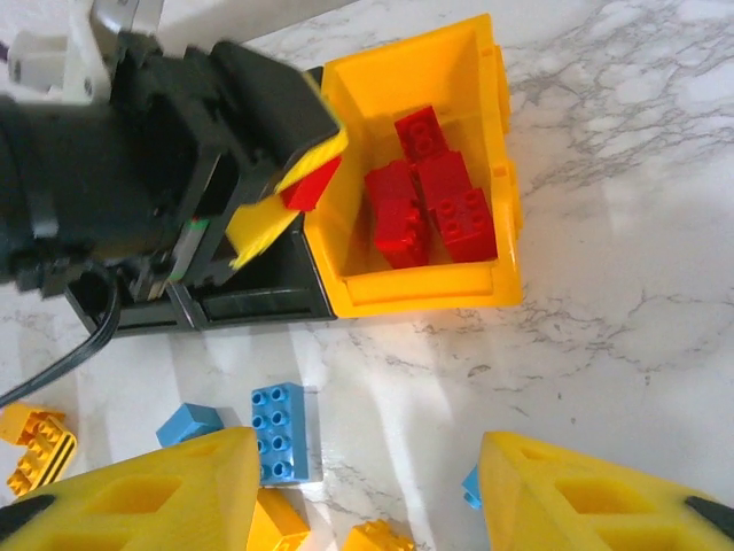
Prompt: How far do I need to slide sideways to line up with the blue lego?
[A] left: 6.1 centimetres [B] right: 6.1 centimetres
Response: A

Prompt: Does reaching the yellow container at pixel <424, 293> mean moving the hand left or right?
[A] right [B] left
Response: A

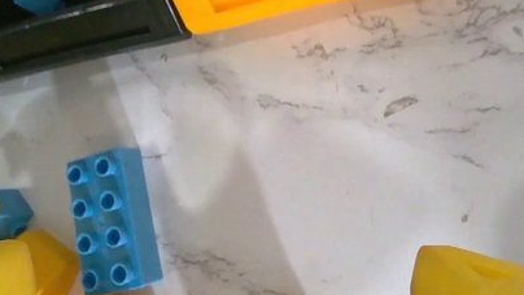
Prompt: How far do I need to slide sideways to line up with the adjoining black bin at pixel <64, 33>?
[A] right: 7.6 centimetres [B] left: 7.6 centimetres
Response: B

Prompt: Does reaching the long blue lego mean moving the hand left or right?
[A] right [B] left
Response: B

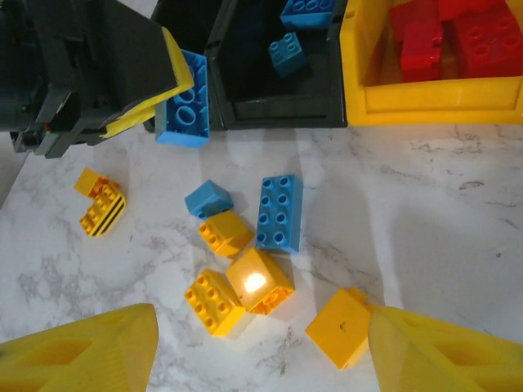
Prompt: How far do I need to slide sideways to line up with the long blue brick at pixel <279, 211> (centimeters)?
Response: Right: 1.3 centimetres.

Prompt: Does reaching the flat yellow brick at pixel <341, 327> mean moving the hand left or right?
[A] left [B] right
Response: B

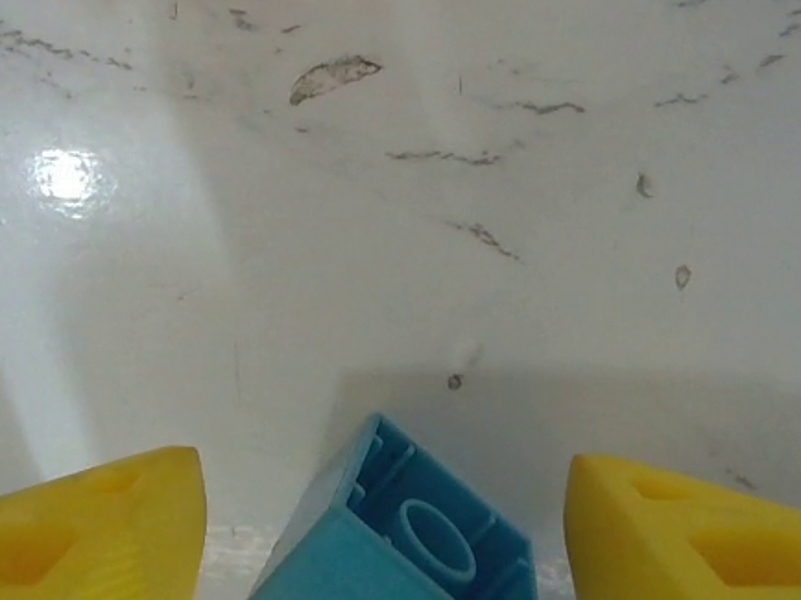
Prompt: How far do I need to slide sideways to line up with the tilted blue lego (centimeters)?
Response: Right: 0.2 centimetres.

